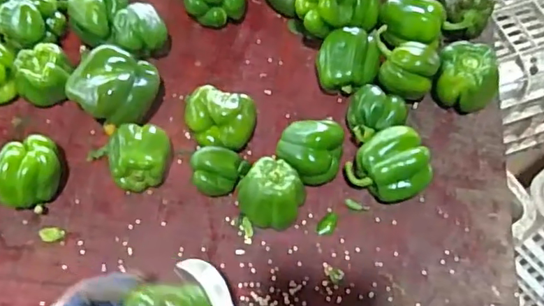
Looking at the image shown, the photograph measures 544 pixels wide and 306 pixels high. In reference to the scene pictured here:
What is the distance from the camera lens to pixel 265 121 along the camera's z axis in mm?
668

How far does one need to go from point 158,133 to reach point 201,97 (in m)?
0.066

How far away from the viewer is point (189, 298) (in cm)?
45.2

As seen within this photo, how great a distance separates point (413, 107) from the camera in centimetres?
67.7

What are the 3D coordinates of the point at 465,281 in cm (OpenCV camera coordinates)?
(21.8, 14.4, 57.6)

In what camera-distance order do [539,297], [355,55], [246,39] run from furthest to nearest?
[539,297]
[246,39]
[355,55]

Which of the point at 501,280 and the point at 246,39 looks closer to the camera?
the point at 501,280

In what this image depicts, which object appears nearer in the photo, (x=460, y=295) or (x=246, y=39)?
(x=460, y=295)

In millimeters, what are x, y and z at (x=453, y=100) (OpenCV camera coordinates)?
(228, -66, 644)

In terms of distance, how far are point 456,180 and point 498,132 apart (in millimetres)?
87

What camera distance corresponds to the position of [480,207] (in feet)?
2.024

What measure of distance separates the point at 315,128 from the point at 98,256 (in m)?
0.290

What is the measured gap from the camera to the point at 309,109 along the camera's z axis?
2.236 ft

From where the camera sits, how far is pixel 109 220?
0.607 metres

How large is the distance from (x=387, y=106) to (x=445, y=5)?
18.7 centimetres

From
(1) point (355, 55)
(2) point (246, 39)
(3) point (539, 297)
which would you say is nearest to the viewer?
(1) point (355, 55)

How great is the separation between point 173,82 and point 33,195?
22.6 cm

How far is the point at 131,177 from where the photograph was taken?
0.599 m

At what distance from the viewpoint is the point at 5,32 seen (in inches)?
25.78

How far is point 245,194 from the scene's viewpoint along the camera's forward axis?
0.568 m

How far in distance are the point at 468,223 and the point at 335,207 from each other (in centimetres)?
15.7

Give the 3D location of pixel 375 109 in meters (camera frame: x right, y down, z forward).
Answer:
(0.123, -0.052, 0.607)
